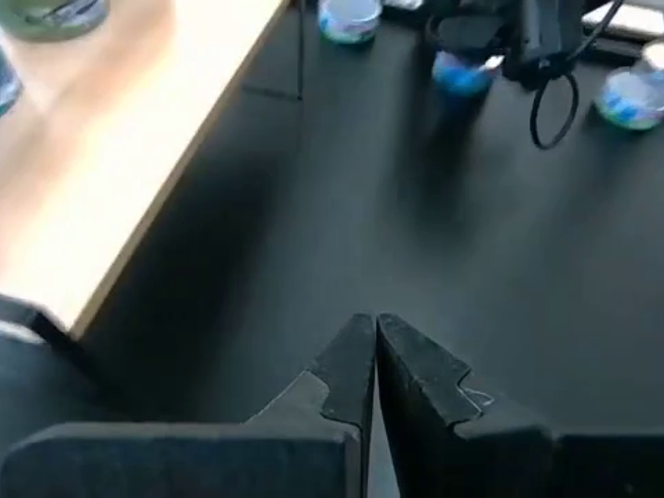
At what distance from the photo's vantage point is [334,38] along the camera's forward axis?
0.63 m

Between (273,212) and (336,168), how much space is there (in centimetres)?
9.2

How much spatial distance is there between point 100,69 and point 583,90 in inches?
23.14

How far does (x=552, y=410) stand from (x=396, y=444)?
342 mm

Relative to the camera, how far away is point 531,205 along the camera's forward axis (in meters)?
0.48

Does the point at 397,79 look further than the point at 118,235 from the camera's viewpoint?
Yes

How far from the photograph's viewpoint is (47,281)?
0.24 m

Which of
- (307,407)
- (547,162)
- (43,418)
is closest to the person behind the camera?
(307,407)

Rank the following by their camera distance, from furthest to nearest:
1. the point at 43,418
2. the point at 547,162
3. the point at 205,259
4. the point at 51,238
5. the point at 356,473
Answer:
the point at 547,162 → the point at 205,259 → the point at 43,418 → the point at 51,238 → the point at 356,473

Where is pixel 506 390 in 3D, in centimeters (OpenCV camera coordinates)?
(14.7, 11.9, 37.2)

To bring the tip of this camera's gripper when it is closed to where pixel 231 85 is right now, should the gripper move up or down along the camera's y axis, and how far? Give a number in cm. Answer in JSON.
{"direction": "up", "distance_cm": 14.4}

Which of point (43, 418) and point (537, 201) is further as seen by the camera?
point (537, 201)

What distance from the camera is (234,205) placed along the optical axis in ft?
1.51

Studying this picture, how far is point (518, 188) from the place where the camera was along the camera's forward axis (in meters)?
0.50

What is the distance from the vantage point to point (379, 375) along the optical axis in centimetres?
9.1

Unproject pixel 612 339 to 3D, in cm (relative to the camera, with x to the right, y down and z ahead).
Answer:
(25.6, 8.3, 40.3)

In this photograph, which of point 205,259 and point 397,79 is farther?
point 397,79

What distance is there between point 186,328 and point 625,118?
57.3 centimetres

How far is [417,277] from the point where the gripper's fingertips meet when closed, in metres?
0.33

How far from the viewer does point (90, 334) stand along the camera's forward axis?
1.239ft

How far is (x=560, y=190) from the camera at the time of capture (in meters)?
0.50

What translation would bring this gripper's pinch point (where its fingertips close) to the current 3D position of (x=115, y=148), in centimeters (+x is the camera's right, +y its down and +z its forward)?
(-15.1, -8.5, 18.2)

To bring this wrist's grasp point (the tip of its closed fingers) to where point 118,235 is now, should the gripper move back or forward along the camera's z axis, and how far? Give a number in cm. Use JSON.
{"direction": "forward", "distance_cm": 14.4}

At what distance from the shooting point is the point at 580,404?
1.213ft

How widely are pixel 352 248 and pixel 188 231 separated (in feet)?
0.53

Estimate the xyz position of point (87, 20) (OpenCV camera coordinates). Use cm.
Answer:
(-19.1, -17.9, 35.0)

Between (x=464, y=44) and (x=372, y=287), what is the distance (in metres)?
0.27
